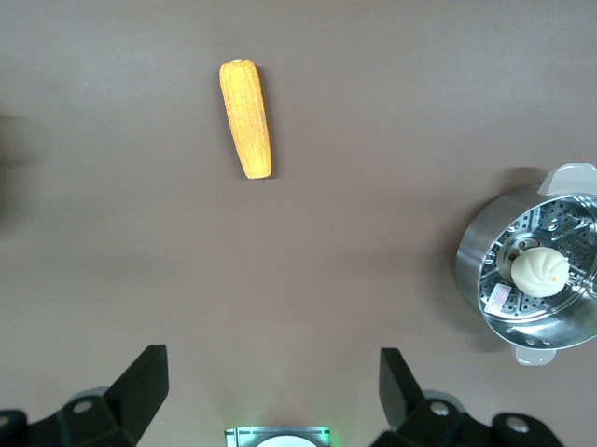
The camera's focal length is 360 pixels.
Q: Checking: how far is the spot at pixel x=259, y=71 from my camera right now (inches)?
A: It's roughly 19.3 inches from the lens.
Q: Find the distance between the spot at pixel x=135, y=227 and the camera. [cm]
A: About 55.3 centimetres from the camera.
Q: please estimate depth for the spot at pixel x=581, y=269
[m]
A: Roughly 0.570 metres.
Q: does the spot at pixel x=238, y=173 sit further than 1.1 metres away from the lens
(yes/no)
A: No.
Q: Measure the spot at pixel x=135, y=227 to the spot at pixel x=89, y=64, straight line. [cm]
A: My estimate is 23.4 centimetres.
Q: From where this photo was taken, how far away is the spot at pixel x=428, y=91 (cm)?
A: Around 50.3 centimetres.
